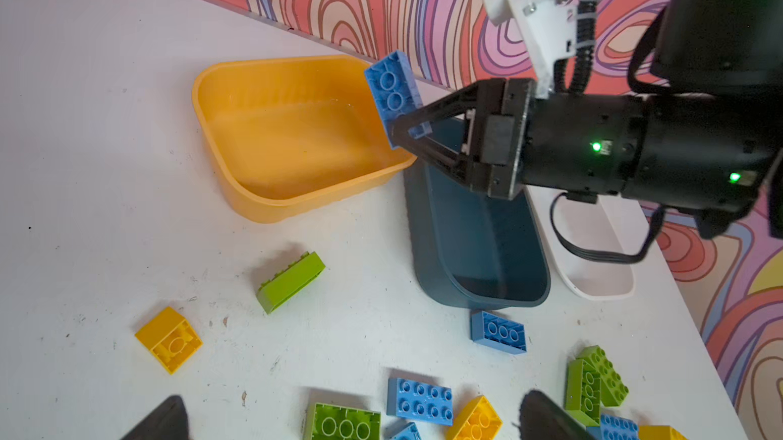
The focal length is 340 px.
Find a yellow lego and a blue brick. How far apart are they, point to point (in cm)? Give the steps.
Yellow lego: pixel (469, 436), depth: about 33.7 cm
Blue brick: pixel (415, 400), depth: about 33.1 cm
Gap across the image: about 6.6 cm
Depth gap = 33.7 - 33.1 = 0.6 cm
Distance = sqrt(gap across the image^2 + depth gap^2) = sqrt(6.6^2 + 0.6^2) = 6.6 cm
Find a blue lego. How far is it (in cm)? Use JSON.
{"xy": [496, 333], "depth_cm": 40.3}
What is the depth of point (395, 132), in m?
0.271
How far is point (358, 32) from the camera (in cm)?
56.0
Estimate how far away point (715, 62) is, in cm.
15.5
